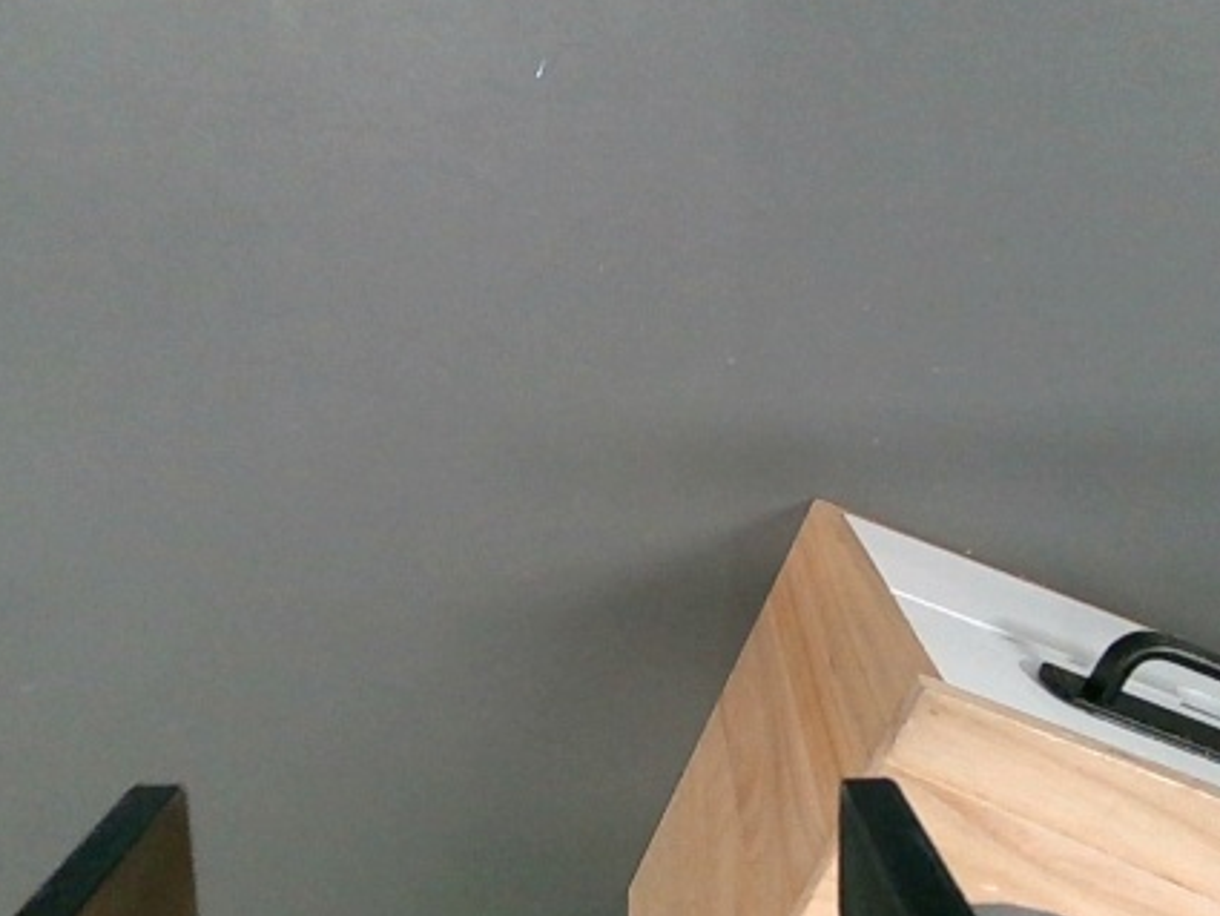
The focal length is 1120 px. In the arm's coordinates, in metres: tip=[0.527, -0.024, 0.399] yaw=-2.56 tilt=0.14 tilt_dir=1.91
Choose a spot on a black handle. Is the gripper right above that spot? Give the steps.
Black handle: pixel (1092, 696)
Going straight down, the gripper lands at: (594, 377)
Offset right in the picture ≈ 0.195 m
Offset up in the picture ≈ -0.099 m
Picture right, in the arm's axes = (cos(yaw), sin(yaw)) = (cos(-2.56), sin(-2.56)) = (-0.836, -0.549)
Picture up, in the arm's axes = (-sin(yaw), cos(yaw)) = (0.549, -0.836)
Move = offset right × picture right + offset up × picture up = 0.195 × (-0.836, -0.549) + (-0.099) × (0.549, -0.836) = (-0.217, -0.024) m
Target = tip + move = (0.527, -0.024) + (-0.217, -0.024) = (0.310, -0.048) m
Length of the move = √((-0.217)² + (-0.024)²) = 0.218 m
Lined up (within 0.02 m)? 0.218 ≥ 0.02, so no
